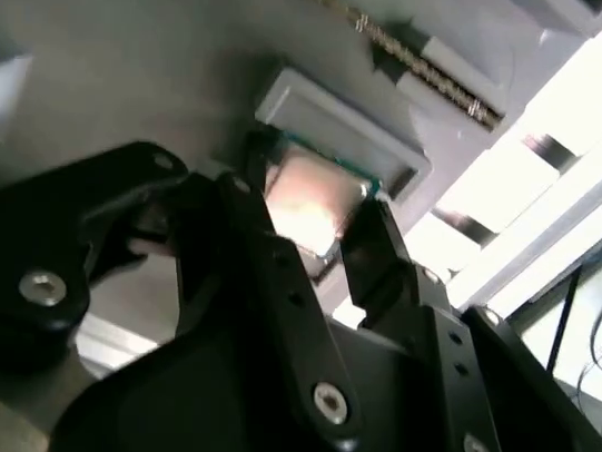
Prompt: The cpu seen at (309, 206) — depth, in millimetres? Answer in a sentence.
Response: In this image, the depth of the cpu seen at (309, 206) is roughly 144 millimetres.

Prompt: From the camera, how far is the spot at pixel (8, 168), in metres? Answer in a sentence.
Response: The spot at pixel (8, 168) lies at roughly 0.151 metres from the camera.

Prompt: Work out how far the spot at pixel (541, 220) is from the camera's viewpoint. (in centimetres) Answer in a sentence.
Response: From the lens, the spot at pixel (541, 220) is about 18.0 centimetres away.

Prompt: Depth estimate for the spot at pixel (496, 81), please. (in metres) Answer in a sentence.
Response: The camera sees the spot at pixel (496, 81) at a depth of 0.141 metres.

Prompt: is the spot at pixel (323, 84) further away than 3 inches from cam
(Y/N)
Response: Y.

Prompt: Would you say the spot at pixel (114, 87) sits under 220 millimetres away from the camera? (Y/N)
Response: Y.

